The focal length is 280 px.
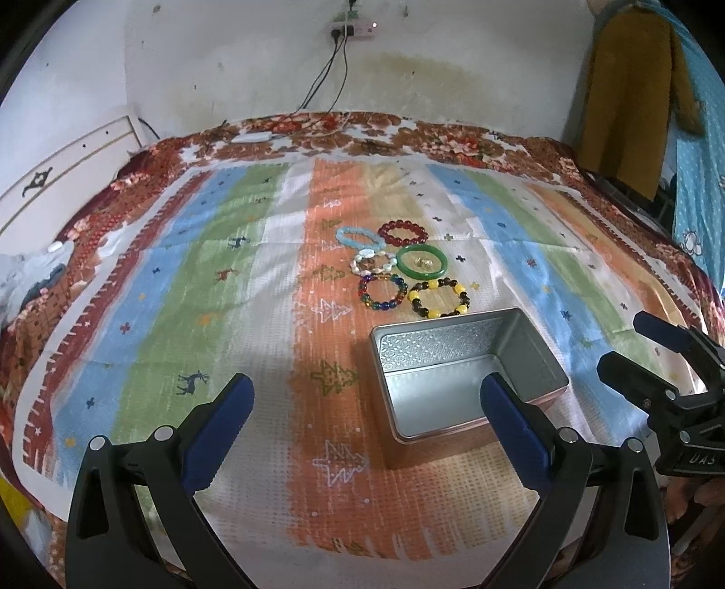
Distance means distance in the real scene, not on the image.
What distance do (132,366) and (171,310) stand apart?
89 millimetres

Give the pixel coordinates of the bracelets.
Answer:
[403,265]

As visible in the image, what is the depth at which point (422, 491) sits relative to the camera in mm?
169

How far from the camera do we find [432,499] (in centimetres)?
16.3

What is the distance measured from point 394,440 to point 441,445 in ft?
0.123

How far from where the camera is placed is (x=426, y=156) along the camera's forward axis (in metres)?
0.763

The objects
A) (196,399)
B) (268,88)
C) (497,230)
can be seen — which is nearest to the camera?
(196,399)

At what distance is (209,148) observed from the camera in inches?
29.23

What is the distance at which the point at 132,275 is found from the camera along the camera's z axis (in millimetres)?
321

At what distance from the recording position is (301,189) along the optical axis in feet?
1.761

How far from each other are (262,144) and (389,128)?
0.450 meters

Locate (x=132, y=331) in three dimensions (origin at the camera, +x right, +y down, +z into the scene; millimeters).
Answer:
(-287, 39, 247)

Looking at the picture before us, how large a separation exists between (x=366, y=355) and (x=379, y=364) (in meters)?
0.085

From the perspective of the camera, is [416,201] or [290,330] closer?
[290,330]

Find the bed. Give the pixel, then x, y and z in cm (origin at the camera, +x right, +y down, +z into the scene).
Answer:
(227, 281), at (-17.9, -2.2, 32.3)

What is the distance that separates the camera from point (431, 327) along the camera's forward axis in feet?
0.706

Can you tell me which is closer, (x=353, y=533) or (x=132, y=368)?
(x=353, y=533)

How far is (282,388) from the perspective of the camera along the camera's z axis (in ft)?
0.743

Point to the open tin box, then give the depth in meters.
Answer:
(535, 358), 0.201 meters

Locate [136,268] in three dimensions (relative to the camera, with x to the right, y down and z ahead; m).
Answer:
(-0.372, -0.049, 0.332)
